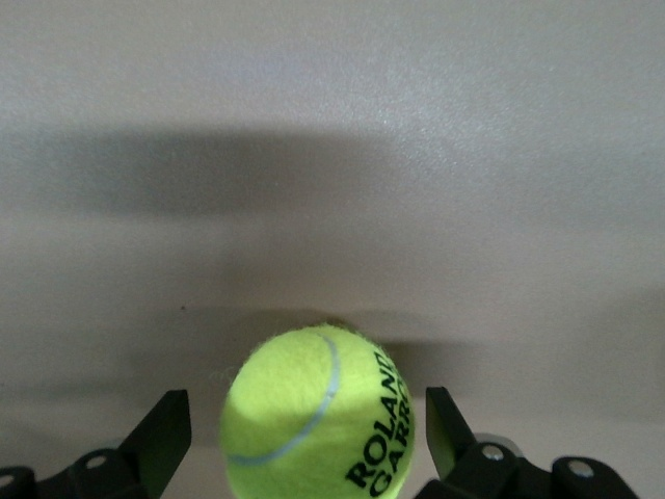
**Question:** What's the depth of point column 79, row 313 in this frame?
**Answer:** 16.0 centimetres, roughly.

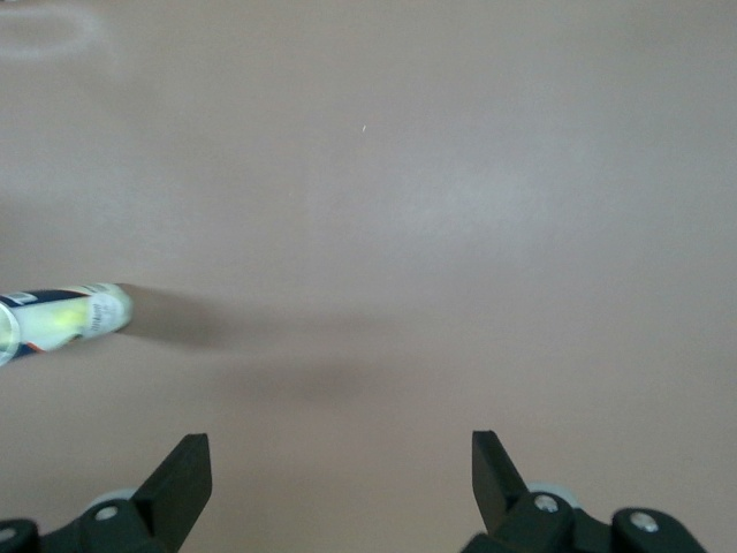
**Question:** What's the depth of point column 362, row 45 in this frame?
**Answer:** 60.5 centimetres, roughly.

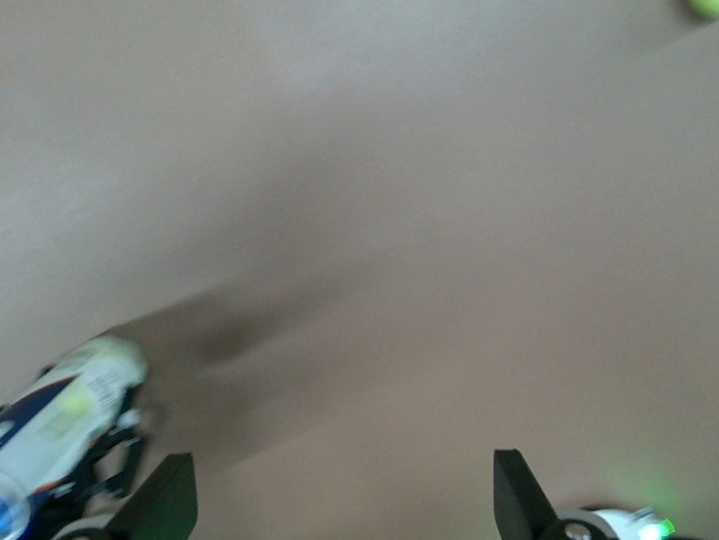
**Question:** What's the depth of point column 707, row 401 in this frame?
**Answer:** 59.0 centimetres, roughly.

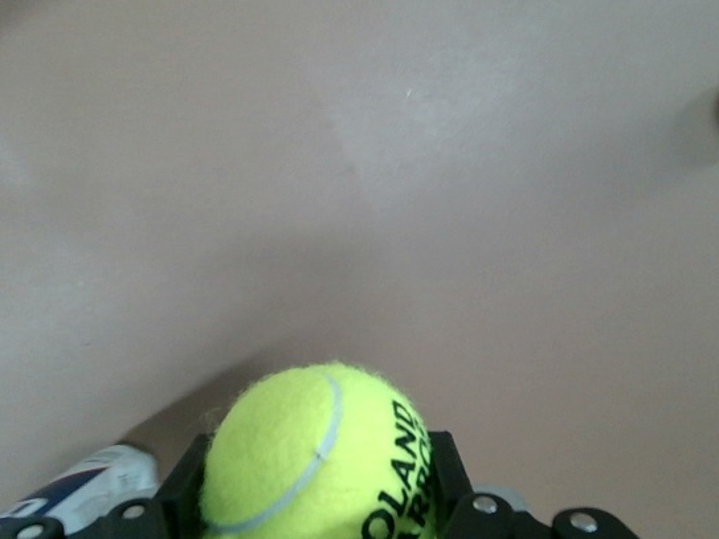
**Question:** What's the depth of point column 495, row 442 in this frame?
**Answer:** 53.5 centimetres, roughly.

